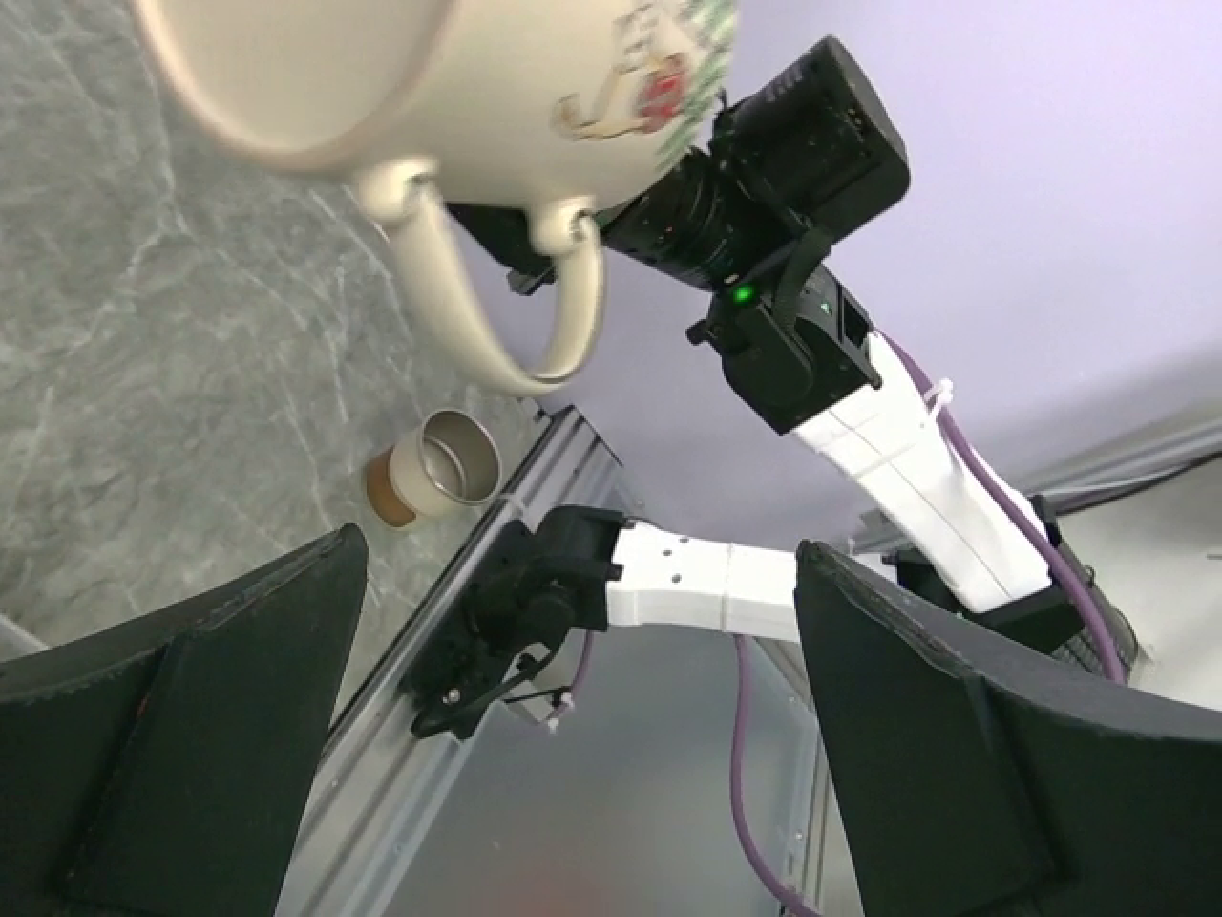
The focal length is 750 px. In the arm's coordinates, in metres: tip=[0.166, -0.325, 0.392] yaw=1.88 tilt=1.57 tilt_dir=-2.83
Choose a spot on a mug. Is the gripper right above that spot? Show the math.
Mug: pixel (548, 109)
Where the gripper would land: (3, 840)
Error right in the image ≈ -0.046 m (as if seen from straight overhead; perspective puts the point's pixel right of the landing spot)
Error up in the image ≈ 0.069 m
Image right, in the arm's axes = (cos(yaw), sin(yaw)) = (cos(1.88), sin(1.88)) = (-0.304, 0.953)
Image up, in the arm's axes = (-sin(yaw), cos(yaw)) = (-0.953, -0.304)
Move = error right × image right + error up × image up = -0.046 × (-0.304, 0.953) + 0.069 × (-0.953, -0.304) = (-0.052, -0.065) m
Target = tip + move = (0.166, -0.325) + (-0.052, -0.065) = (0.114, -0.390) m
Distance to move = √((-0.052)² + (-0.065)²) = 0.083 m
Lined up (within 0.02 m)? 0.083 ≥ 0.02, so no
